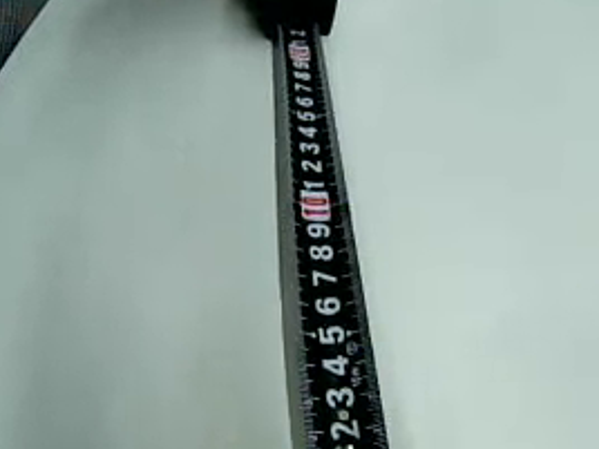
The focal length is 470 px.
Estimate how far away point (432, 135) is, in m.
0.209
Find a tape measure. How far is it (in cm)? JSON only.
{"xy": [325, 316], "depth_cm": 15.1}
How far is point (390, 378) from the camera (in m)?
0.152
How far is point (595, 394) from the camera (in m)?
0.151
